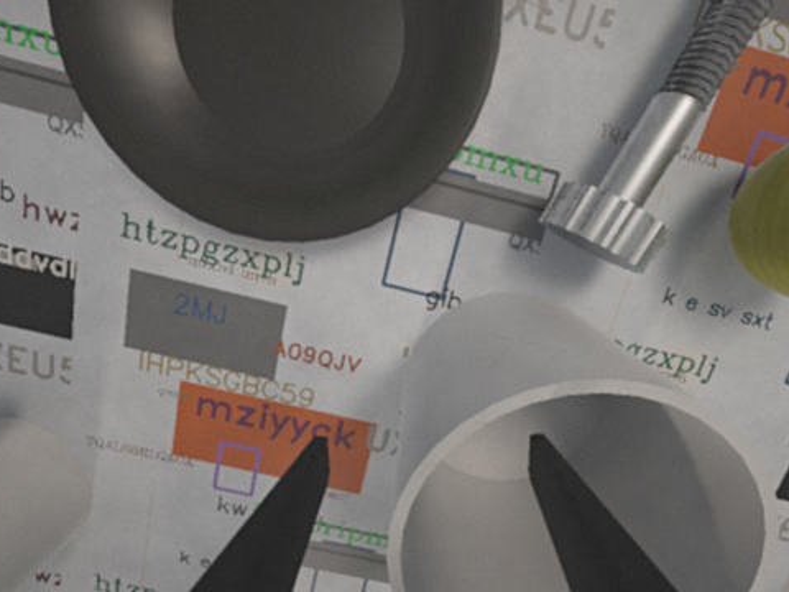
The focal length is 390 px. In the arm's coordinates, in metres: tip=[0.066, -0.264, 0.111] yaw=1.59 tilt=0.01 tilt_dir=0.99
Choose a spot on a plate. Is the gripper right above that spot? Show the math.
Plate: at (281, 102)
Spot straight below the gripper: (425, 335)
Offset right in the image ≈ -0.049 m
Offset up in the image ≈ 0.089 m
Image right, in the arm's axes = (cos(yaw), sin(yaw)) = (cos(1.59), sin(1.59)) = (-0.019, 1.000)
Image up, in the arm's axes = (-sin(yaw), cos(yaw)) = (-1.000, -0.019)
Move = offset right * image right + offset up * image up = -0.049 * (-0.019, 1.000) + 0.089 * (-1.000, -0.019) = (-0.088, -0.051) m
New position = tip + move = (0.066, -0.264) + (-0.088, -0.051) = (-0.022, -0.315) m
Length of the move = sqrt((-0.088)^2 + (-0.051)^2) = 0.102 m
Lined up (within 0.02 m)? 0.102 >= 0.02, so no
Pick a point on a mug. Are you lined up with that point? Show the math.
Mug: at (605, 438)
Spot straight below the gripper: (425, 335)
Offset right in the image ≈ 0.072 m
Offset up in the image ≈ -0.040 m
Image right, in the arm's axes = (cos(yaw), sin(yaw)) = (cos(1.59), sin(1.59)) = (-0.019, 1.000)
Image up, in the arm's axes = (-sin(yaw), cos(yaw)) = (-1.000, -0.019)
Move = offset right * image right + offset up * image up = 0.072 * (-0.019, 1.000) + (-0.040) * (-1.000, -0.019) = (0.039, 0.073) m
New position = tip + move = (0.066, -0.264) + (0.039, 0.073) = (0.105, -0.191) m
Length of the move = sqrt(0.039^2 + 0.073^2) = 0.083 m
Lined up (within 0.02 m)? 0.083 >= 0.02, so no
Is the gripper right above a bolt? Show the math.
Bolt: at (655, 145)
Spot straight below the gripper: (425, 335)
Offset right in the image ≈ 0.071 m
Offset up in the image ≈ 0.070 m
Image right, in the arm's axes = (cos(yaw), sin(yaw)) = (cos(1.59), sin(1.59)) = (-0.019, 1.000)
Image up, in the arm's axes = (-sin(yaw), cos(yaw)) = (-1.000, -0.019)
Move = offset right * image right + offset up * image up = 0.071 * (-0.019, 1.000) + 0.070 * (-1.000, -0.019) = (-0.071, 0.070) m
New position = tip + move = (0.066, -0.264) + (-0.071, 0.070) = (-0.005, -0.194) m
Length of the move = sqrt((-0.071)^2 + 0.070^2) = 0.100 m
Lined up (within 0.02 m)? 0.100 >= 0.02, so no
